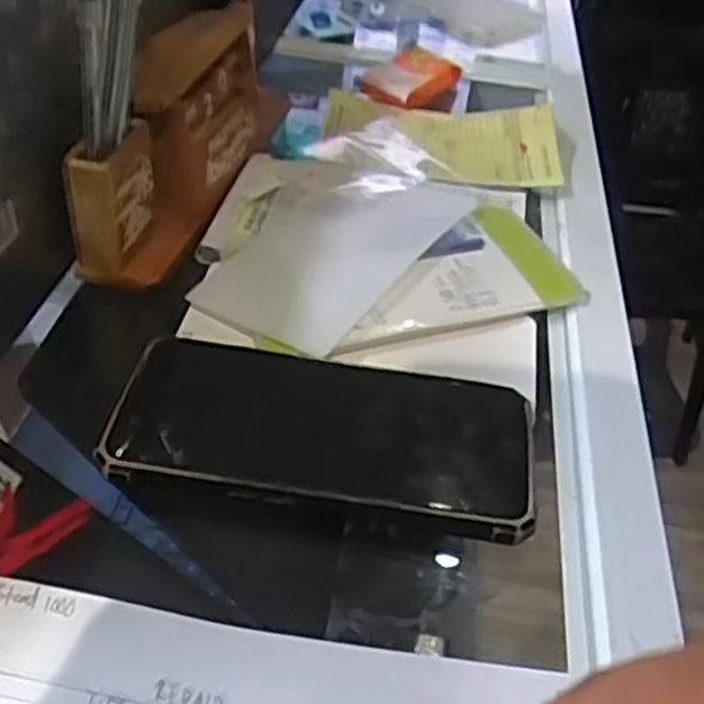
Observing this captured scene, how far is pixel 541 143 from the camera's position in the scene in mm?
542

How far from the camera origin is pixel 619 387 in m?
0.378

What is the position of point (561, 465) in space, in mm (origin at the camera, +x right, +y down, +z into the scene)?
(88, 47, 352)

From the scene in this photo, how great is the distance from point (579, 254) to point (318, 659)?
0.960ft

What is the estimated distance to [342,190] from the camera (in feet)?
1.626

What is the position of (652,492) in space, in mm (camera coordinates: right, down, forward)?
(118, 55, 330)

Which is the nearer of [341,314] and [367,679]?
[367,679]

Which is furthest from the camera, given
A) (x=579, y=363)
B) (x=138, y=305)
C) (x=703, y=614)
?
(x=703, y=614)

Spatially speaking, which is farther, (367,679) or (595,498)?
(595,498)

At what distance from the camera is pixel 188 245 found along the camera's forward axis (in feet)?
1.473

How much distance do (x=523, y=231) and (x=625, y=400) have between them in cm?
13.1

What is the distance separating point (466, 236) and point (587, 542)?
0.647 ft

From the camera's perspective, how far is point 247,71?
20.59 inches

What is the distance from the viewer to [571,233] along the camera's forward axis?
486mm

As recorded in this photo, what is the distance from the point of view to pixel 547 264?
0.453 m

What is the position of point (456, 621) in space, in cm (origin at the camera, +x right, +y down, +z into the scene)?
(6.7, 17.3, 53.6)

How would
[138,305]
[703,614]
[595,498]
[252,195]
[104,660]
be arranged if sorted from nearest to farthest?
[104,660]
[595,498]
[138,305]
[252,195]
[703,614]

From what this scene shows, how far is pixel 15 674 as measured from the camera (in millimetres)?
242

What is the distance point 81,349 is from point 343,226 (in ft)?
0.499

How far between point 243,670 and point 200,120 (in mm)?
309

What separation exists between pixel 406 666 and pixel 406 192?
30.5 centimetres

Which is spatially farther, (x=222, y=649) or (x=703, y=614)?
(x=703, y=614)

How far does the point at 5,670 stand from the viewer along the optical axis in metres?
0.242
